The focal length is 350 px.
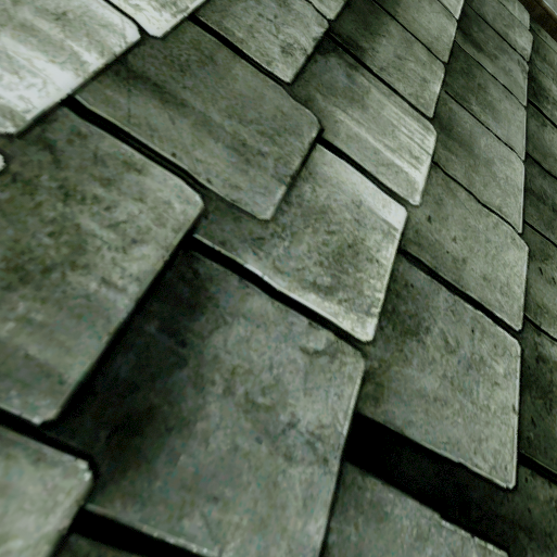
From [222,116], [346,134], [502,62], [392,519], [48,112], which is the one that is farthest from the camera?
[502,62]

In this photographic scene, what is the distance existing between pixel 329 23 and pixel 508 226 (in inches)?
61.4

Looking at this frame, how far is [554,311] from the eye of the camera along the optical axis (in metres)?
1.97

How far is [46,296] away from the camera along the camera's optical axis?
36.1 inches

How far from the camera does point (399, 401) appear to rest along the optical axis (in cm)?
130

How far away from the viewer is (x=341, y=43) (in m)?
1.86

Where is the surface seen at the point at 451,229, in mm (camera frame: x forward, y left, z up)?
(1776, -899, 257)

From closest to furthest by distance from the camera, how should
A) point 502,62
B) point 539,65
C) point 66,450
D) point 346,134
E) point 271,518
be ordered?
point 66,450
point 271,518
point 346,134
point 502,62
point 539,65

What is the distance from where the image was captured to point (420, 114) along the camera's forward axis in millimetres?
1976

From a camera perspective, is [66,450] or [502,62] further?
[502,62]

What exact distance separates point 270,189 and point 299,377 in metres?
0.70

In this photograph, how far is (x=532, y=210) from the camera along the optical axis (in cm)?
224

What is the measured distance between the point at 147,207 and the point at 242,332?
1.63ft

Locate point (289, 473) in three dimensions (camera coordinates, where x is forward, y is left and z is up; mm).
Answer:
(1049, -33, -574)

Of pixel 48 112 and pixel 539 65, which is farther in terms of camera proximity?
pixel 539 65

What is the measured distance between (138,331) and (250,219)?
534mm

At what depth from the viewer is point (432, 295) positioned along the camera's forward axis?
156cm

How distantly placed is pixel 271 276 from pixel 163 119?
0.68 m

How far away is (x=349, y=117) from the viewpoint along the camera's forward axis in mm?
1685

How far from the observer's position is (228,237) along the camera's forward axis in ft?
3.95

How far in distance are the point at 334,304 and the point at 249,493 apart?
66 centimetres

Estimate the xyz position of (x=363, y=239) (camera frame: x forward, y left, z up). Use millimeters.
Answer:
(1478, -365, 170)
